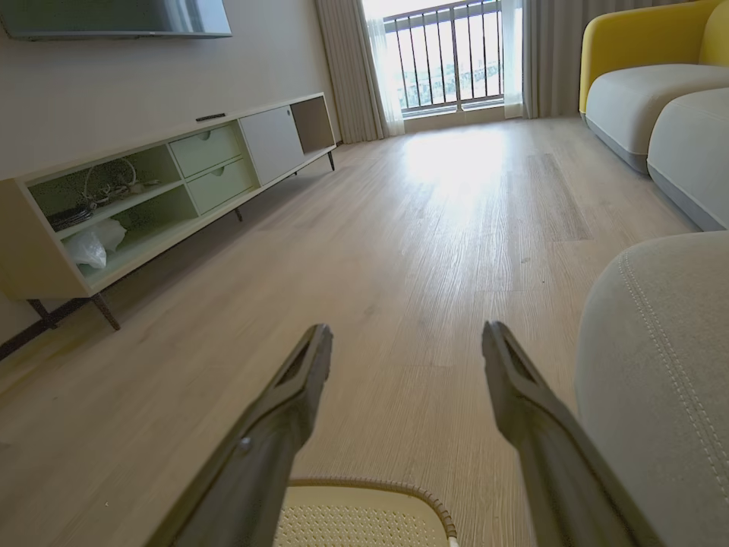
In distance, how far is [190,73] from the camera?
73.20 inches

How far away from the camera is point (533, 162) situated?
6.090 feet

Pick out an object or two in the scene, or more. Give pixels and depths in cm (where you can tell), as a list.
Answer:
- basket (358,525): 46.1 cm
- barred window (449,52)

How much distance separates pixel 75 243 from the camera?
1144mm

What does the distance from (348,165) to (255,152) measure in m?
0.99

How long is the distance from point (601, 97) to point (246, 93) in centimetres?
194.2

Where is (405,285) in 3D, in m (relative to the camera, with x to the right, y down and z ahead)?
(0.119, 0.036, 1.082)

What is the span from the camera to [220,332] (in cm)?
108.6

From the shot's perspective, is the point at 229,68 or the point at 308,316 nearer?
the point at 308,316

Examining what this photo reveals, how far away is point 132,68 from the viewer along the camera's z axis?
158.3cm

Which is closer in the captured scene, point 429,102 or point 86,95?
point 86,95

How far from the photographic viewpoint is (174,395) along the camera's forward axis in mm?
894

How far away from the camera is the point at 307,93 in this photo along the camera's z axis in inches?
111.70

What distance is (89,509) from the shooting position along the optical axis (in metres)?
0.68

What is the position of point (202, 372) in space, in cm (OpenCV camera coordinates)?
(-38.6, 23.9, 94.6)

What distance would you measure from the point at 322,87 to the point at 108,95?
1.86m

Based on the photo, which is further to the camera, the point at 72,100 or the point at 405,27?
the point at 405,27

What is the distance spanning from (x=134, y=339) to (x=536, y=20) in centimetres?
314.8
